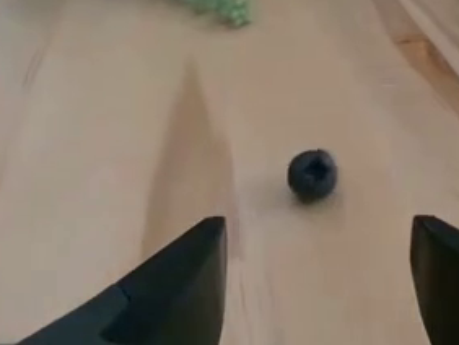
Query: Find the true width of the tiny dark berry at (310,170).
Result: about 1.5 cm
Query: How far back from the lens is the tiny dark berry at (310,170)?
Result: about 16.0 cm
